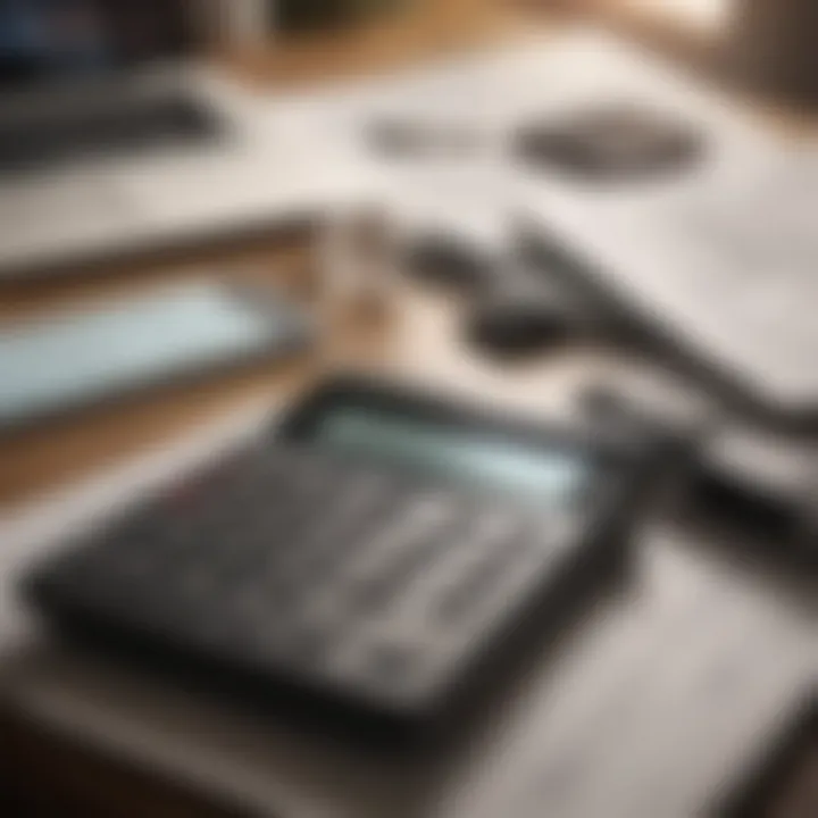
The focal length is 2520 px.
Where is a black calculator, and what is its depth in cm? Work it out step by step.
Location: (357, 554)
Endpoints: (48, 614), (643, 495)
Apparent size = √((643 - 48)² + (614 - 495)²) = 607 px
Actual size ≈ 15.5 cm
Depth = focal length · actual size / apparent size = 2520 · 15.5 / 607 = 64.3 cm
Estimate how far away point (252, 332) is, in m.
0.79
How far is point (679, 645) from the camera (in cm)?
64.0
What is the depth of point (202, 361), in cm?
77.3
